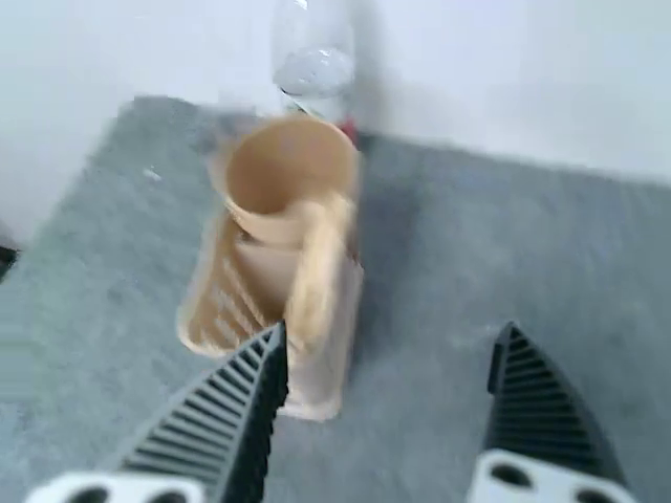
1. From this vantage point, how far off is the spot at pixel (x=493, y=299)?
The spot at pixel (x=493, y=299) has a depth from the camera of 36.9 cm.
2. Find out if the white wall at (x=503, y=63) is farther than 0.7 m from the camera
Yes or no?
No
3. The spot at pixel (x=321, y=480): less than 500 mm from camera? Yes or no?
Yes
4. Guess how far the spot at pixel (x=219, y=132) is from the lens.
Looking through the camera, the spot at pixel (x=219, y=132) is about 43.4 cm away.
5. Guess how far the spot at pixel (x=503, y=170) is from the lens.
From the lens, the spot at pixel (x=503, y=170) is about 41.4 cm away.
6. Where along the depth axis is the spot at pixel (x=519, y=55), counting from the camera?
Seen from the camera, the spot at pixel (x=519, y=55) lies at a depth of 35.0 cm.
